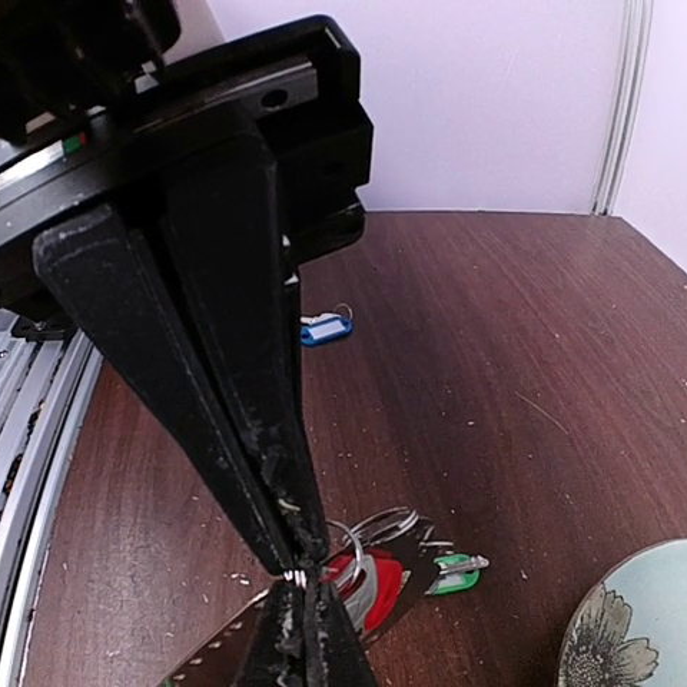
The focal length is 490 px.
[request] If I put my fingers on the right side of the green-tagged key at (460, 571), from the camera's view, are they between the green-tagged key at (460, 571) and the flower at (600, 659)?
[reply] yes
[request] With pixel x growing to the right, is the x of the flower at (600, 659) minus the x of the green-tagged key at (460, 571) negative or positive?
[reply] positive
